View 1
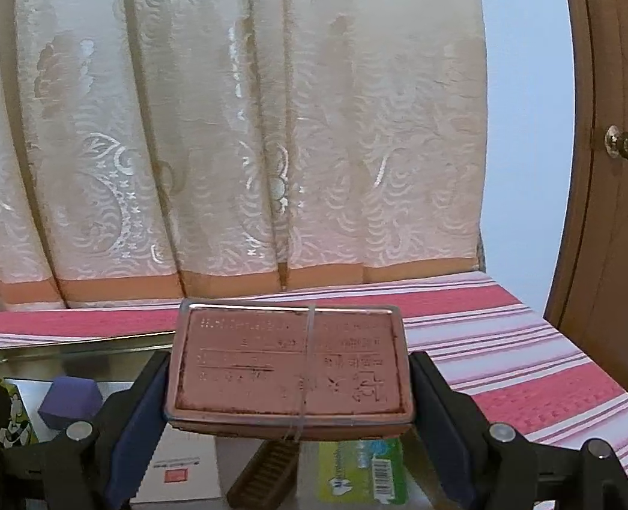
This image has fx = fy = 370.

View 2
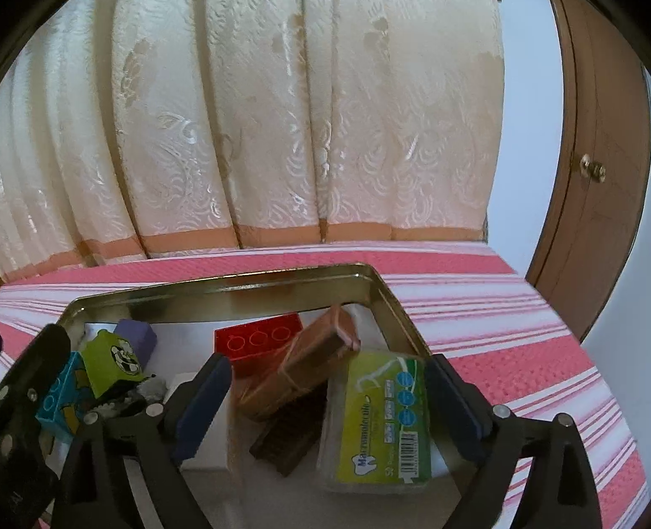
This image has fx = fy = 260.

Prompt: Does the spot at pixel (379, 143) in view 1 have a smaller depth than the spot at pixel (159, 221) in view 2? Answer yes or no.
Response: No.

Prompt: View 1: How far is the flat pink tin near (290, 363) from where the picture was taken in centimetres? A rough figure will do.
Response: 11

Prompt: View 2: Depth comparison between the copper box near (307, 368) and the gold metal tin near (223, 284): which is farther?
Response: gold metal tin

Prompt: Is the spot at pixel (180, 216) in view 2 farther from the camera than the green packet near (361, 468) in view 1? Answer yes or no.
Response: Yes.

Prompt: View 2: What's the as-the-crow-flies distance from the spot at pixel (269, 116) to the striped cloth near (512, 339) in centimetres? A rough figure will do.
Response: 34

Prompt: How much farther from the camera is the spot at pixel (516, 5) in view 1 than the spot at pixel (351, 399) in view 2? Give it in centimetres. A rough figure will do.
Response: 29

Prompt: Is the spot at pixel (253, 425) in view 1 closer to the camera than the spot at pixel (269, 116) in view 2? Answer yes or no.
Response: Yes.

